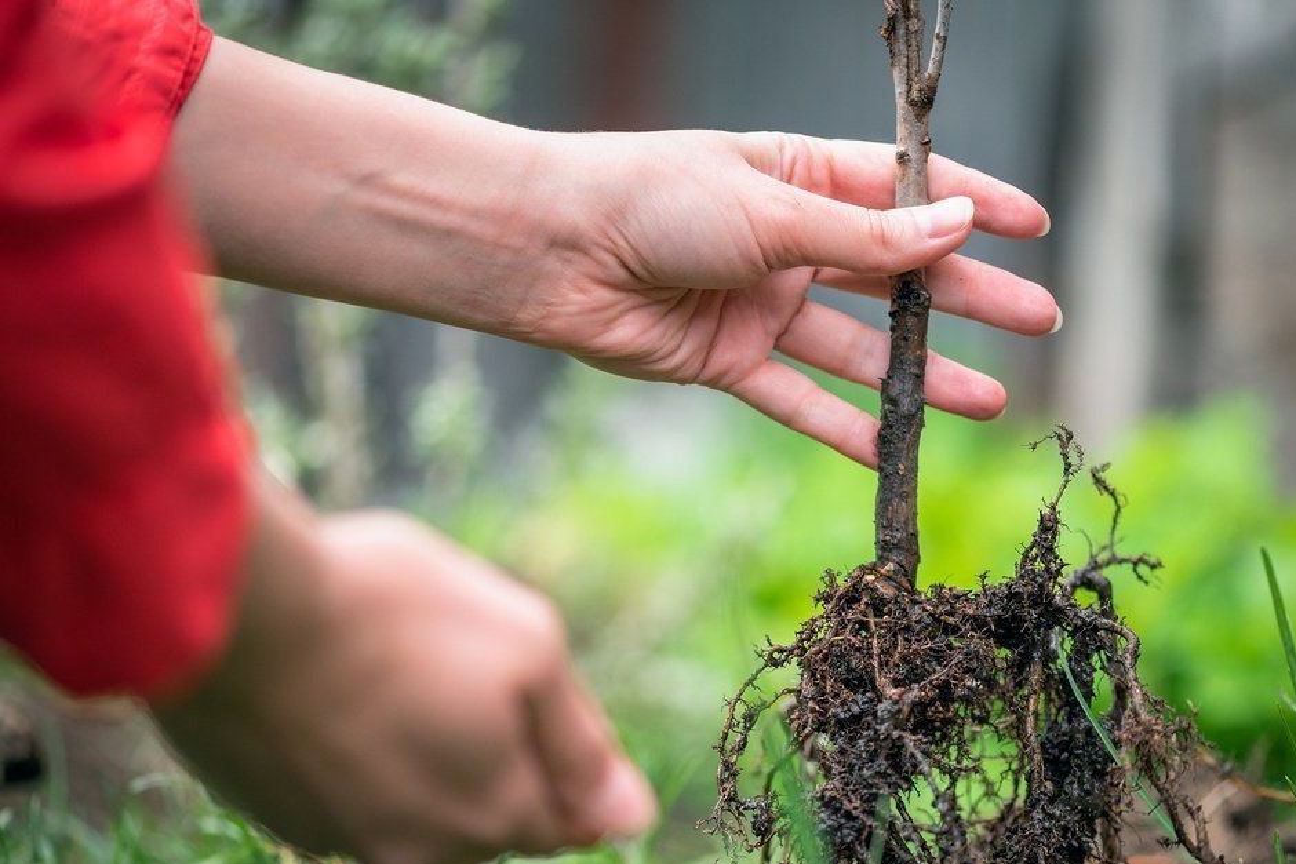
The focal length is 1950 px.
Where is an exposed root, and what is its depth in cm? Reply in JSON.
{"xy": [972, 764], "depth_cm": 61.1}
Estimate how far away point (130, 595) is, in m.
0.49
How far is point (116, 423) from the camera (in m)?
0.48
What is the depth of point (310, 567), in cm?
53.6
